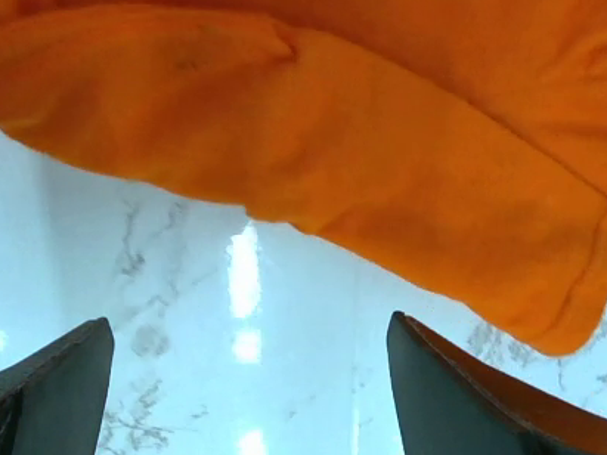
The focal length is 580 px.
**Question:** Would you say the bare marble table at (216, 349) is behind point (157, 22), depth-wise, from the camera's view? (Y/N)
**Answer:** Y

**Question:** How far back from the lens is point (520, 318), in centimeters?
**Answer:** About 23 cm

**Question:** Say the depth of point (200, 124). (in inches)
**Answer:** About 7 in

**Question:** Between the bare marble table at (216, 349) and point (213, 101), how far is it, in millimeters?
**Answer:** About 92 mm

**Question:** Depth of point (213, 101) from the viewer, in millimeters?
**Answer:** About 167 mm

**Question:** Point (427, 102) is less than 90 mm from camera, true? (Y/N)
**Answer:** N

